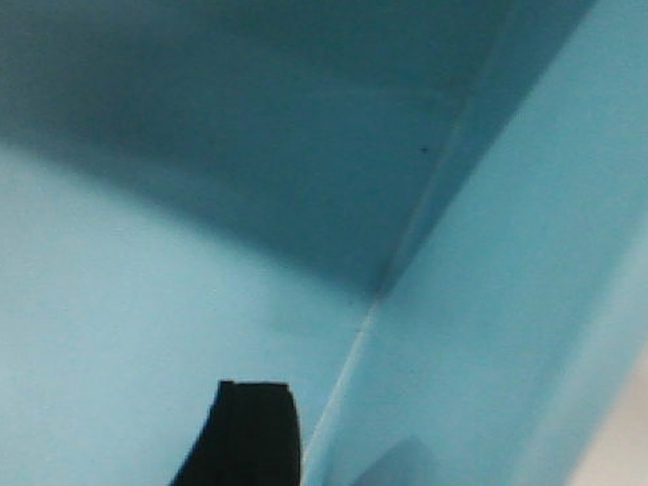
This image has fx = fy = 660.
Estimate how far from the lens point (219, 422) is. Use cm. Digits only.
9.2
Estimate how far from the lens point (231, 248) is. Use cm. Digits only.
16.3
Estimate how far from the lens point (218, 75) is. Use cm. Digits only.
17.6
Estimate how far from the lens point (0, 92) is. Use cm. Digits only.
19.5
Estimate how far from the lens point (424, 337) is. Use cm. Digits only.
10.0
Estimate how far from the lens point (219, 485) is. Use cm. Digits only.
7.8
